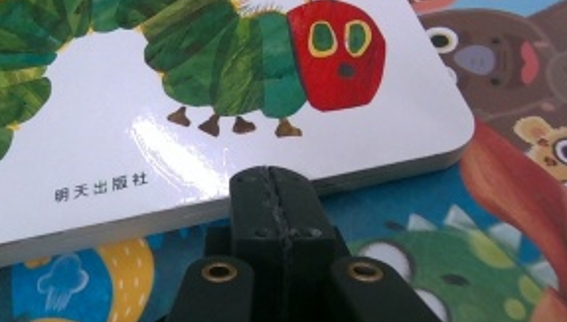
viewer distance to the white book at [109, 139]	10.2 centimeters.
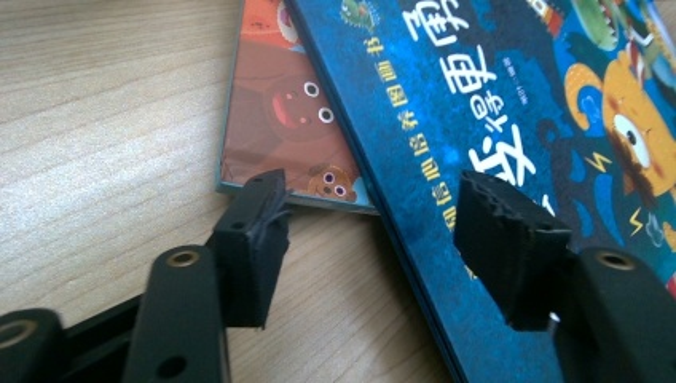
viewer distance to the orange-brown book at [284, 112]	10.9 centimeters.
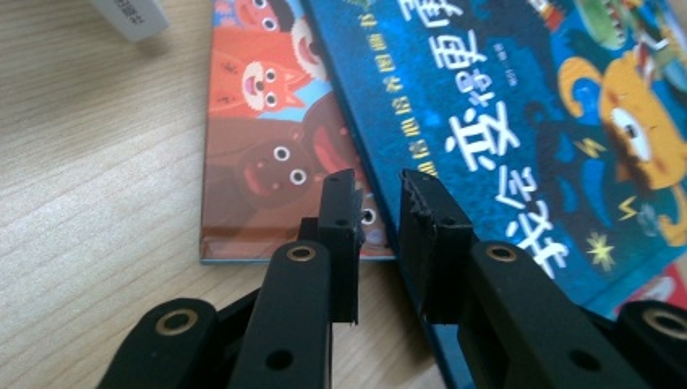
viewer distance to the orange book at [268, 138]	12.2 centimeters.
